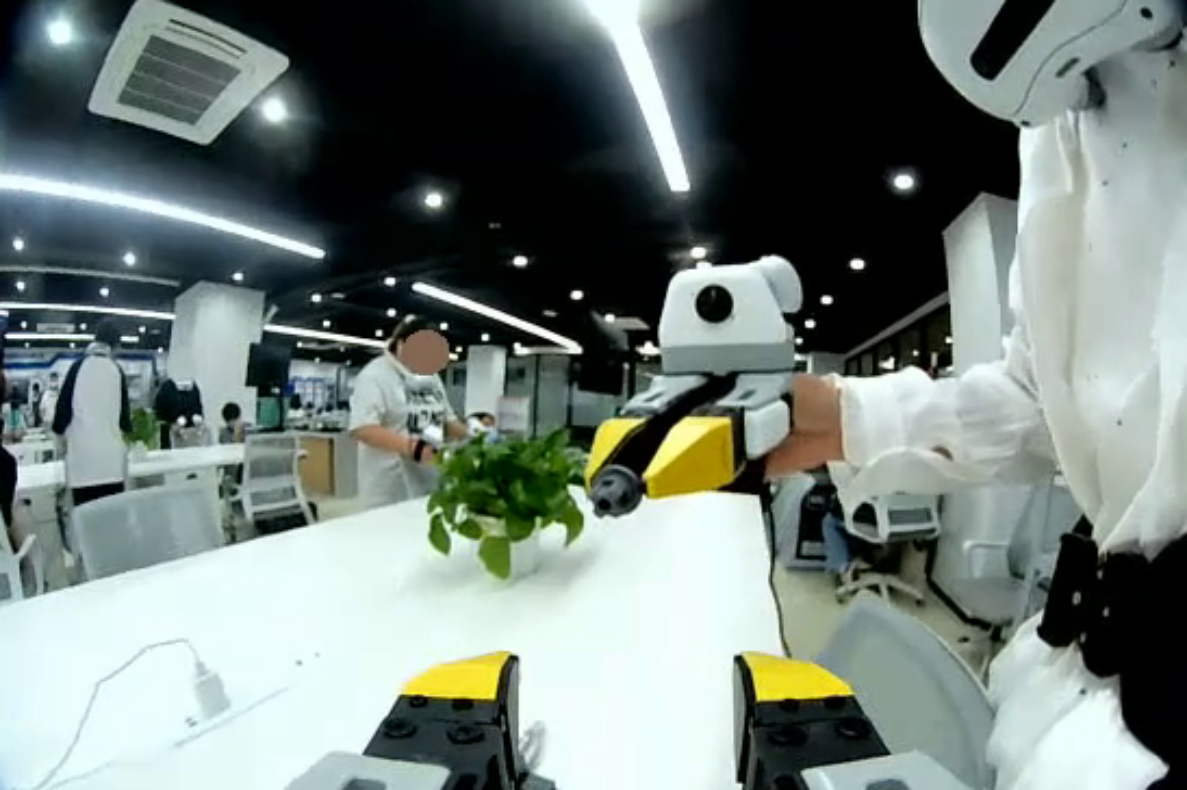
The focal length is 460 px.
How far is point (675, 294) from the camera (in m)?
0.255
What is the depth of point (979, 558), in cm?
156.4
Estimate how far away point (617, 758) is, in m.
0.390
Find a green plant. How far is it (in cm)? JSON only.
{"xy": [506, 487], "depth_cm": 83.3}
